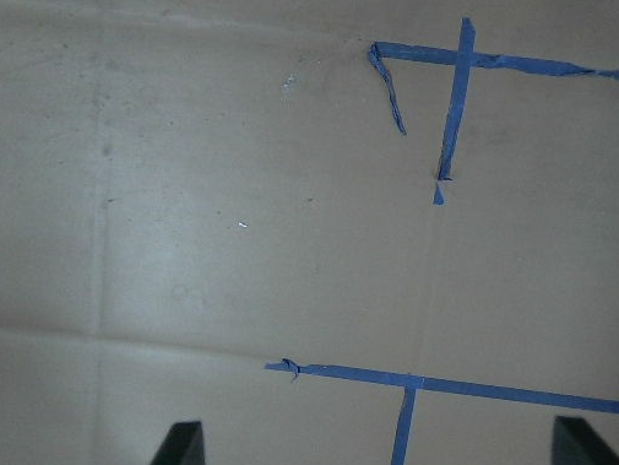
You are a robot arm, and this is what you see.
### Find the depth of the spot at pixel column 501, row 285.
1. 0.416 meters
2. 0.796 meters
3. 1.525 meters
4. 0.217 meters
1.

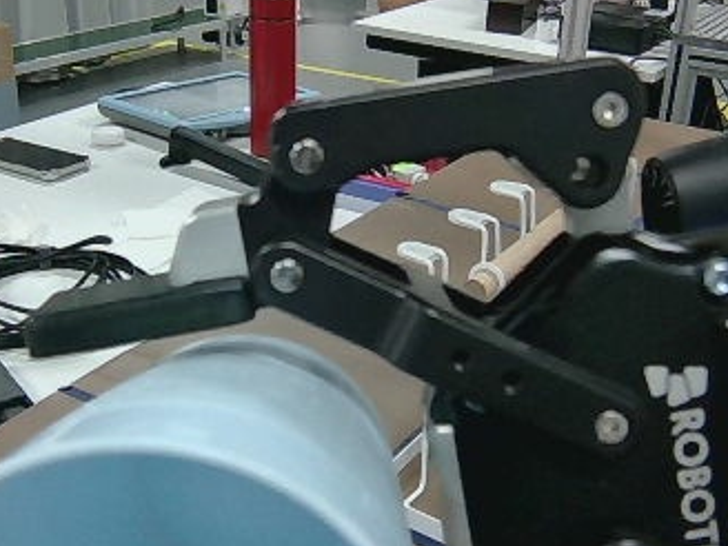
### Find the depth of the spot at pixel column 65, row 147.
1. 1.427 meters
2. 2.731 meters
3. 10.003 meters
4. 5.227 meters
1.

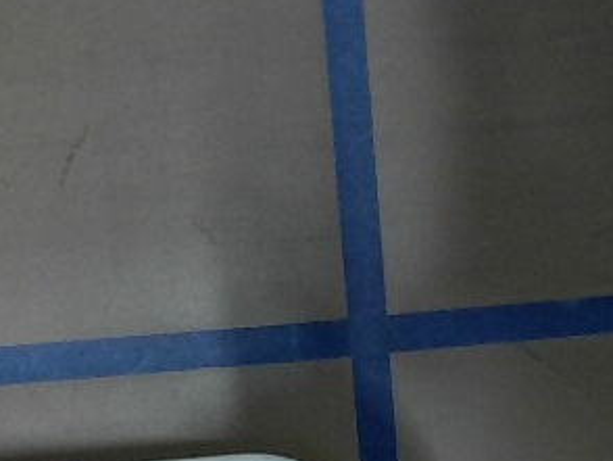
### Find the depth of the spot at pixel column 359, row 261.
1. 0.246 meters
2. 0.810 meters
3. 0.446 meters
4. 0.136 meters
1.

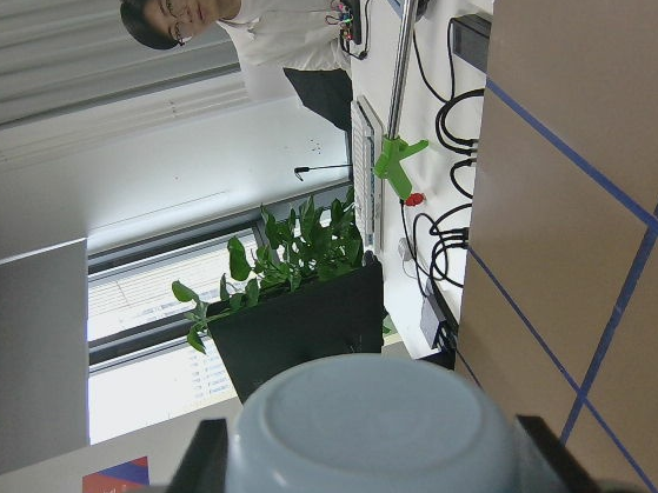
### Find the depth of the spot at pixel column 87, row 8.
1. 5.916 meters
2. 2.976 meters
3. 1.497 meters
2.

